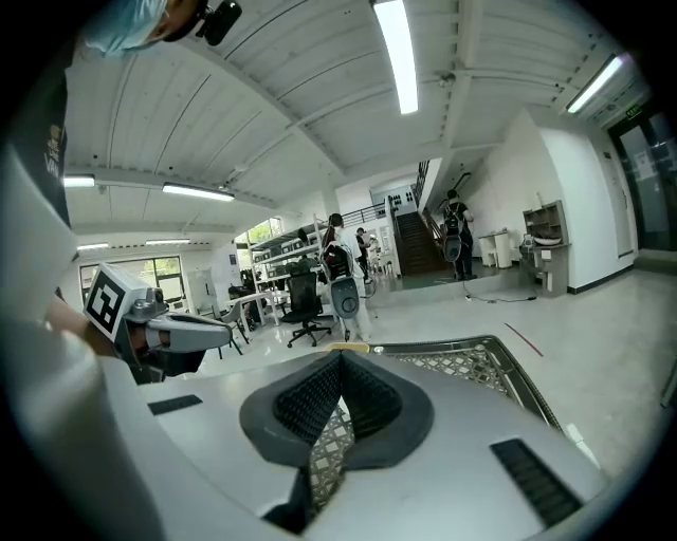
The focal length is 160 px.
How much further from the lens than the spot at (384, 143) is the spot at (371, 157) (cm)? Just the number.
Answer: 41
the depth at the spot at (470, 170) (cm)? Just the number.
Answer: 322
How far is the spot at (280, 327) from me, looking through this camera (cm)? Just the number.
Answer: 299
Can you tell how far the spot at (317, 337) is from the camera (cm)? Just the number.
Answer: 228
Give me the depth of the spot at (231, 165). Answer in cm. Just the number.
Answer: 195
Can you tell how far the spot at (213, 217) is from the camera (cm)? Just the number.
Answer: 332
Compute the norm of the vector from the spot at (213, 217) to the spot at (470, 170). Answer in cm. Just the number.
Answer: 696
